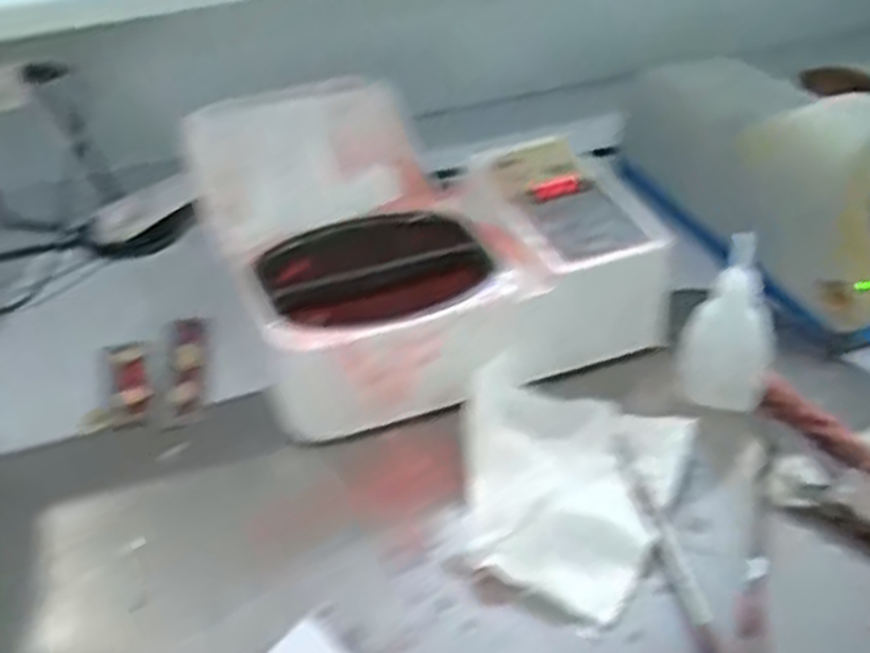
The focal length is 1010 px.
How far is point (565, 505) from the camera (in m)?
0.403
